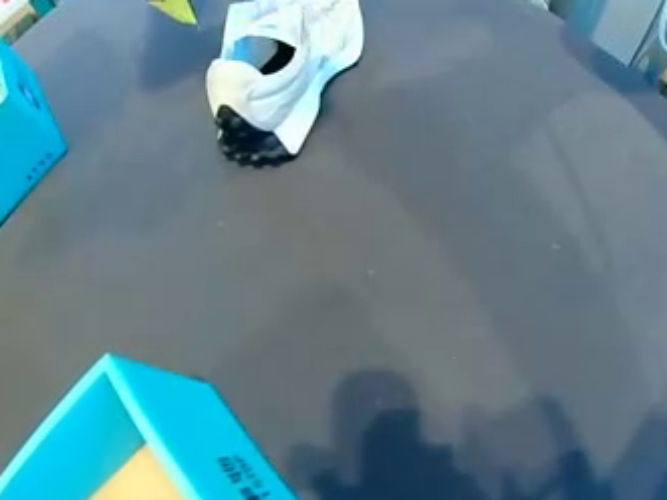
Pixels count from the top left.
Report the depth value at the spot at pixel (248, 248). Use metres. 0.394 metres
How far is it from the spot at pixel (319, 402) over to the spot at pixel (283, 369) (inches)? 1.6 inches
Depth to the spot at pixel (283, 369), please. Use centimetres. 34.3 centimetres
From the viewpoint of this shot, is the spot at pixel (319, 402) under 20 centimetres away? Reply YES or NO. NO
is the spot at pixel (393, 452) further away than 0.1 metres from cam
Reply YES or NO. YES
